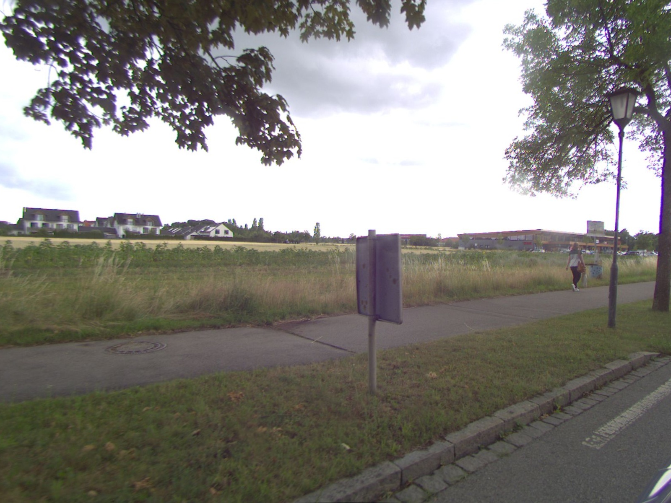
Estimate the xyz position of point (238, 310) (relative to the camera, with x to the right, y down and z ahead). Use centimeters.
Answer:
(-186, 110, 811)

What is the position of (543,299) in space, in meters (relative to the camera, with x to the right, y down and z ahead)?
(5.92, 1.31, 11.62)

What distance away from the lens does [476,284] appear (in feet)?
42.0

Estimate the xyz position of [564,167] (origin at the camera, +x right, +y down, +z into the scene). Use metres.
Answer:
(6.75, -2.40, 11.98)

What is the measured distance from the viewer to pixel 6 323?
256 inches

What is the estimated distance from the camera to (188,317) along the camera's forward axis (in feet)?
24.5

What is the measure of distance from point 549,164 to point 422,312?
651 cm

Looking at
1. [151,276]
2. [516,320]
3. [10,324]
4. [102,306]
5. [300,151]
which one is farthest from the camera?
[151,276]

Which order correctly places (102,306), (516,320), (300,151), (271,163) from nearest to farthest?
(300,151) → (271,163) → (102,306) → (516,320)

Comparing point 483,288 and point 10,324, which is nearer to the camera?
point 10,324

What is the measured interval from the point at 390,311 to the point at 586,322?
3.80m

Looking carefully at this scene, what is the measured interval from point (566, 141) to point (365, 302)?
24.4ft

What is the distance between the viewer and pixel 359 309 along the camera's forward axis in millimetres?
9344

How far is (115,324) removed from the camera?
6.78 metres

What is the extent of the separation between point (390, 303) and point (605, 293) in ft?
27.0

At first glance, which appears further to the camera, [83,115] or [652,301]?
[652,301]

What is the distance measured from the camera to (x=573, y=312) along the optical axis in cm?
889

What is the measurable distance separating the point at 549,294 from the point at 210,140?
11.8 meters

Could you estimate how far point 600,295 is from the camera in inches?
502

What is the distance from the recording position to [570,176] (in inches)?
481

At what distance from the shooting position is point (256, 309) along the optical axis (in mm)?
8229

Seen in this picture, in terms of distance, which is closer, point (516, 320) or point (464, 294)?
point (516, 320)

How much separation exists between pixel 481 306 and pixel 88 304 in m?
8.31
